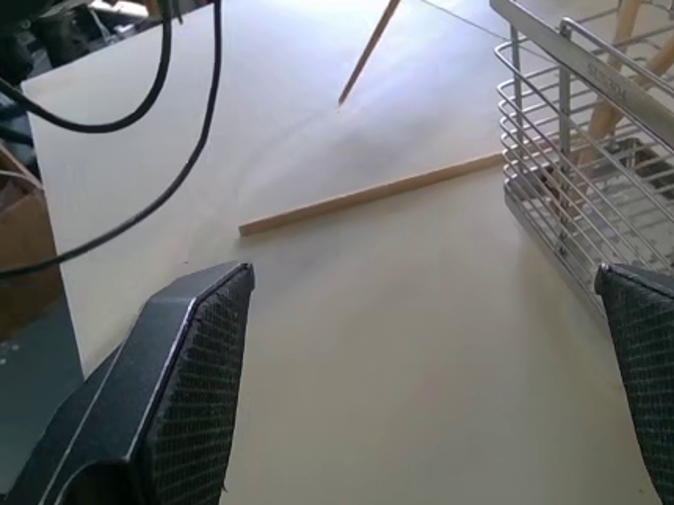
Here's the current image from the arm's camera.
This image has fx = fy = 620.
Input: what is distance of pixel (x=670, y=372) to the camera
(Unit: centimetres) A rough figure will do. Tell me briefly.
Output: From the viewpoint of this photo, pixel (x=670, y=372) is 8 centimetres away.
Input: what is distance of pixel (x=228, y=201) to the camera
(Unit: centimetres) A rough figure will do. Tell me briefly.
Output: From the viewpoint of this photo, pixel (x=228, y=201) is 44 centimetres away.
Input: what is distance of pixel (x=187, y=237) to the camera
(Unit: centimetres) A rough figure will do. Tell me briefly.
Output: From the viewpoint of this photo, pixel (x=187, y=237) is 42 centimetres away.
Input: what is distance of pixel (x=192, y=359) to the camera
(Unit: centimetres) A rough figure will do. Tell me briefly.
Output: From the viewpoint of this photo, pixel (x=192, y=359) is 7 centimetres away.
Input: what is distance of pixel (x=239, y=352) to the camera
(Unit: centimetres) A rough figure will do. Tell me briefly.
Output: From the viewpoint of this photo, pixel (x=239, y=352) is 9 centimetres away.
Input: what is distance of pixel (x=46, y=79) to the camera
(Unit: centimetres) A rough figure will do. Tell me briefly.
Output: From the viewpoint of this photo, pixel (x=46, y=79) is 68 centimetres away.
